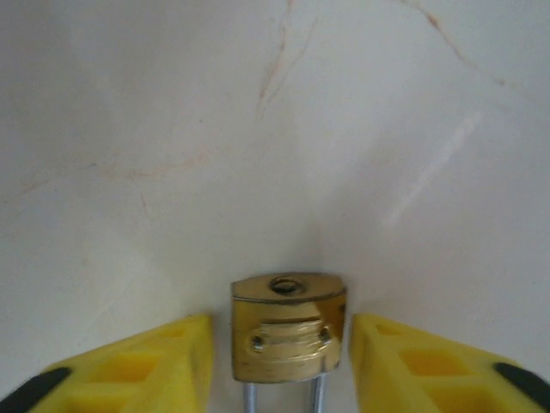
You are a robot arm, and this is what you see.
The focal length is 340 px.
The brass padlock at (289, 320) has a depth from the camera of 0.081 meters.
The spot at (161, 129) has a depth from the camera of 0.083 meters.
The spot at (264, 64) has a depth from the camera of 0.080 meters.
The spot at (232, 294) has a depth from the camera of 0.086 meters.
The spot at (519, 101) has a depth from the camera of 0.085 meters.
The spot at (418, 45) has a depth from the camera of 0.080 meters.
